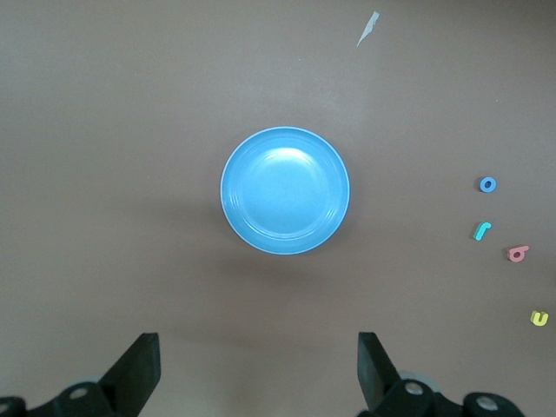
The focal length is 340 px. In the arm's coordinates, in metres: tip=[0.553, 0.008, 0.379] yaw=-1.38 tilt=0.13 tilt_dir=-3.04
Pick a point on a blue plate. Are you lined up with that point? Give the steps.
Blue plate: at (284, 186)
Where the gripper would land: (276, 200)
Error right in the image ≈ 0.013 m
Error up in the image ≈ 0.021 m
Image right, in the arm's axes = (cos(yaw), sin(yaw)) = (cos(-1.38), sin(-1.38)) = (0.190, -0.982)
Image up, in the arm's axes = (-sin(yaw), cos(yaw)) = (0.982, 0.190)
Move = error right * image right + error up * image up = 0.013 * (0.190, -0.982) + 0.021 * (0.982, 0.190) = (0.023, -0.009) m
New position = tip + move = (0.553, 0.008) + (0.023, -0.009) = (0.576, -0.001) m
Distance to move = sqrt(0.023^2 + (-0.009)^2) = 0.025 m
Lined up (within 0.02 m)? 0.025 >= 0.02, so no
